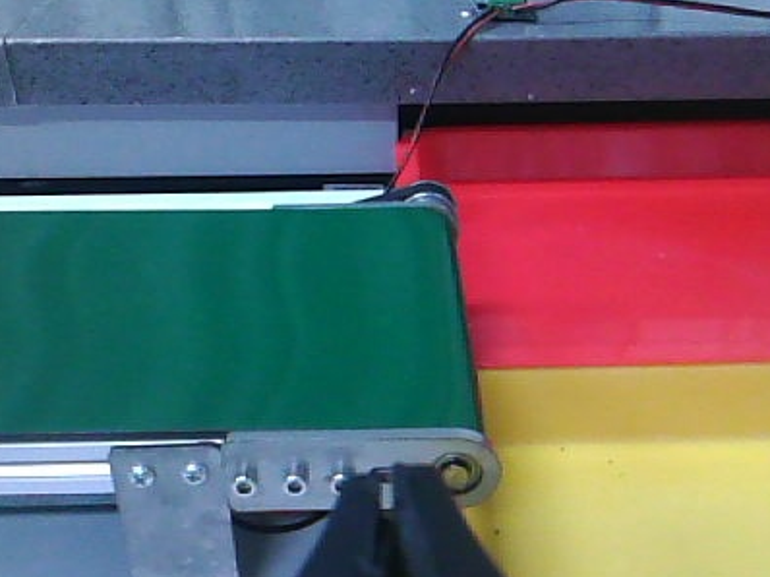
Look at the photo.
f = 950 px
1. Does aligning the hand with the yellow tray at (765, 545) involve moving right? True or false?
True.
2. What is the projected distance from the fingertips to the red tray at (623, 244) along the approach direction, in millimeters? Answer in a sentence.
The approach-axis offset between the TCP and the red tray at (623, 244) is 399 millimetres.
3. In the left-right direction, how far is the red tray at (623, 244) from the fingers, in millimeters? Answer in a sentence.
The TCP must translate sideways to align with the red tray at (623, 244), by 126 millimetres right.
